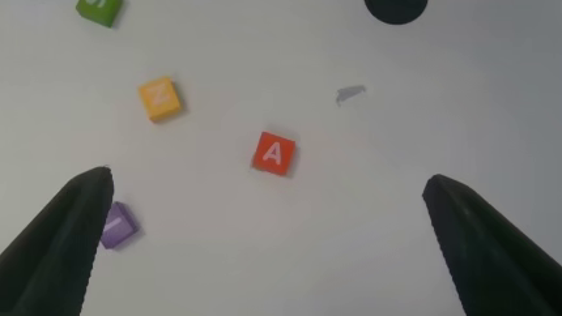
Tell me the distance from the viewpoint to the yellow tile at x=157, y=93. Answer in a sentence.
Answer:
I'd estimate 359 mm.
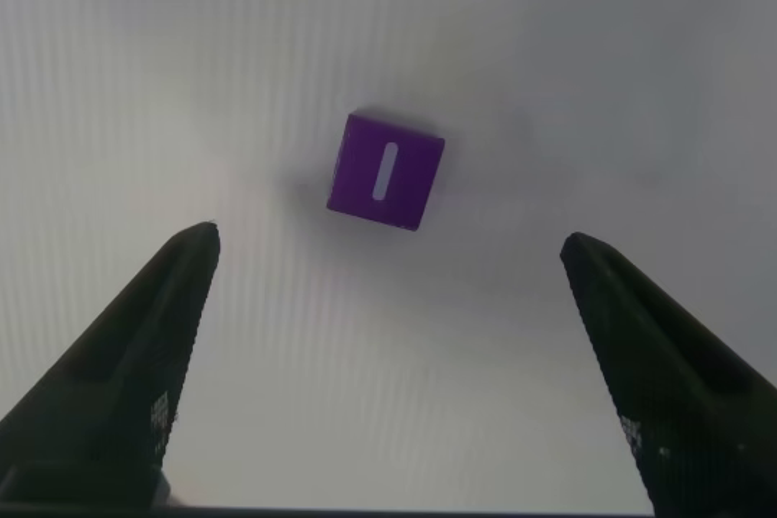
Tell me the distance from the viewpoint to the block at x=387, y=156. Answer in a sentence.
Answer:
I'd estimate 136 mm.
